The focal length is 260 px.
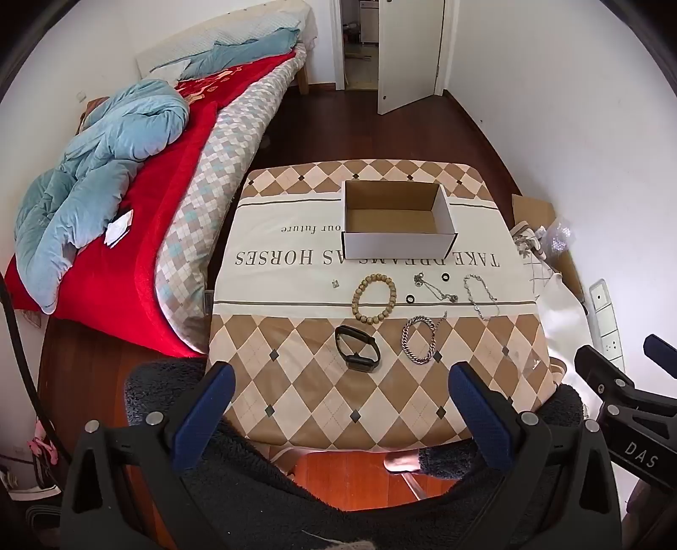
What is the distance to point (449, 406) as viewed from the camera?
1.047ft

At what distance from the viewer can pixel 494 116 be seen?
1087 millimetres

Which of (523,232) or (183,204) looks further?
(523,232)

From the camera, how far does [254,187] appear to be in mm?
540

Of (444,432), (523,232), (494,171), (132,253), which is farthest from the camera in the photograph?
(494,171)

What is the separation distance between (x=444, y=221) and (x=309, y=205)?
260 mm

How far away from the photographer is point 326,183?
529 mm

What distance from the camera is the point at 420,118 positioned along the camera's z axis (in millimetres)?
1489

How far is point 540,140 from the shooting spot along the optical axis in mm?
764

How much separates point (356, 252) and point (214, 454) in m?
0.36

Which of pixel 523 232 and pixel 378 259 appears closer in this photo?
pixel 378 259

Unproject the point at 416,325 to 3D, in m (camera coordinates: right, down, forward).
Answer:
(0.115, 0.058, 0.379)

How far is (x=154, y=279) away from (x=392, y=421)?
0.48 metres

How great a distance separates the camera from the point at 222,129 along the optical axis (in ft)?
2.14

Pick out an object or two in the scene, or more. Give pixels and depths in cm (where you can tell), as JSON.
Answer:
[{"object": "wooden bead bracelet", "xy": [375, 298]}, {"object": "black smart band", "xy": [358, 349]}, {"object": "chunky silver chain bracelet", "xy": [419, 339]}, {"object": "pendant", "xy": [436, 290], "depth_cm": 40.5}, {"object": "cloth-covered table", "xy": [423, 406], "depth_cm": 32.3}, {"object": "fine silver chain bracelet", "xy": [480, 296]}]

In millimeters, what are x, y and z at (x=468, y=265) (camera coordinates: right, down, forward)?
(227, -40, 422)

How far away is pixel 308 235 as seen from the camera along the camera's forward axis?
46.5 cm

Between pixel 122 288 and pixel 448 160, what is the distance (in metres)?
1.54
